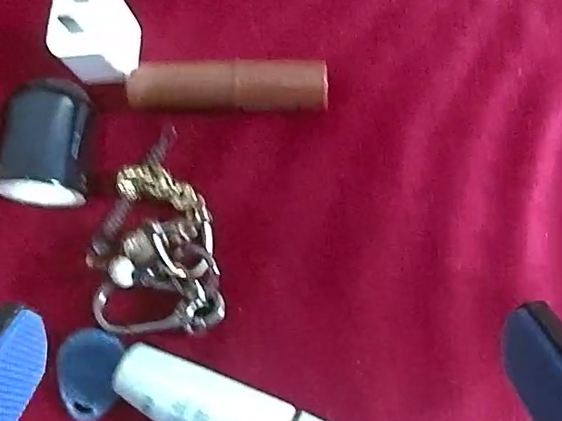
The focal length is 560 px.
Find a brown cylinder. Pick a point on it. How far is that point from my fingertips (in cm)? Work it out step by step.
Where the fingertips would meet: pixel (282, 295), depth ≈ 12.9 cm
Brown cylinder: pixel (230, 86), depth ≈ 19.4 cm
Ahead = object depth − fingertip depth = 19.4 − 12.9 = 6.5 cm
Right of the fingertips ≈ -1.8 cm
Down from the fingertips ≈ -5.6 cm
Distance = √(ahead² + right² + down²) = √(6.5² + (-1.8)² + (-5.6)²) = 8.8 cm
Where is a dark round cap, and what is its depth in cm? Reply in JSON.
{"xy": [44, 143], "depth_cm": 17.3}
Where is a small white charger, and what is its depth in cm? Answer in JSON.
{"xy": [93, 34], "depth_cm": 18.7}
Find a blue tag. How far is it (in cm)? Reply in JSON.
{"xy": [86, 375], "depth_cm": 16.8}
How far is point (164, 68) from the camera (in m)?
0.196
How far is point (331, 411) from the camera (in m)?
0.167
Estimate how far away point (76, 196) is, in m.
0.182
